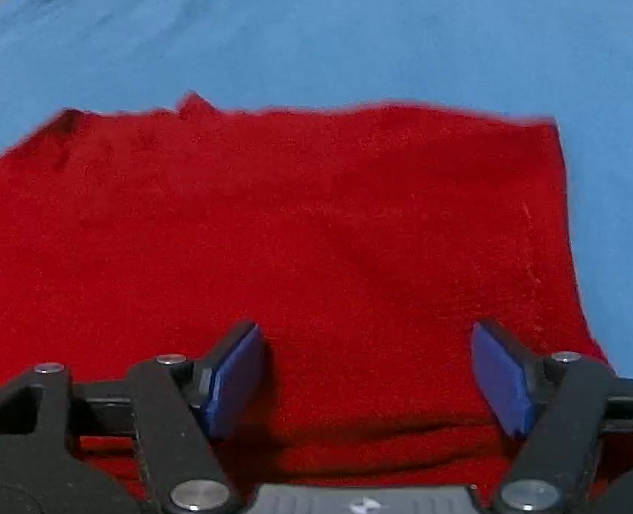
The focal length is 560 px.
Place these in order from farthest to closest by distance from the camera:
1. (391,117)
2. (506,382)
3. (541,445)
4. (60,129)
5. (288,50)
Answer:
(288,50) → (60,129) → (391,117) → (506,382) → (541,445)

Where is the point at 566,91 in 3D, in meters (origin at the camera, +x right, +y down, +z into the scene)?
(0.115, -0.076, 0.232)

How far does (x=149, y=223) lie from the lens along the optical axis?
18.7 centimetres

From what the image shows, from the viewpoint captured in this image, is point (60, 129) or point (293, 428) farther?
point (60, 129)

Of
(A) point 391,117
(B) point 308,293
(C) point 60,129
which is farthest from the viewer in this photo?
(C) point 60,129

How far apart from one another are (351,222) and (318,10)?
0.307m

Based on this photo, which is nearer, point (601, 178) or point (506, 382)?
point (506, 382)

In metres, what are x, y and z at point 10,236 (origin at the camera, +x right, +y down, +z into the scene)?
(-0.122, -0.006, 0.198)

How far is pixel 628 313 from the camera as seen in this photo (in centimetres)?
13.3

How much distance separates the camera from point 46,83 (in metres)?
0.403

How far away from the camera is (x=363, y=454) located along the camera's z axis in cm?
12.1

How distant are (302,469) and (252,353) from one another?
0.030 metres

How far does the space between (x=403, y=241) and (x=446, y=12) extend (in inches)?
10.33

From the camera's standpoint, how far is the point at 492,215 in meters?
0.156

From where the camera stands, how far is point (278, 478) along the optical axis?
122 millimetres

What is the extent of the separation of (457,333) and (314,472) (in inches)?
1.89

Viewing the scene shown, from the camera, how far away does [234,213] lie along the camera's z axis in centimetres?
18.0

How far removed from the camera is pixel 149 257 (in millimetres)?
173

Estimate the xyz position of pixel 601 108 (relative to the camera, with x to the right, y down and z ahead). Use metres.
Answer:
(0.123, -0.064, 0.214)

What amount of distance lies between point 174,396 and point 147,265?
9.1 centimetres

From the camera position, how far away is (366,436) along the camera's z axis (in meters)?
0.122

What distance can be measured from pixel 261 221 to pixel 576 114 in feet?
0.466

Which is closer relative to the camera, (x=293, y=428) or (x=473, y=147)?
(x=293, y=428)
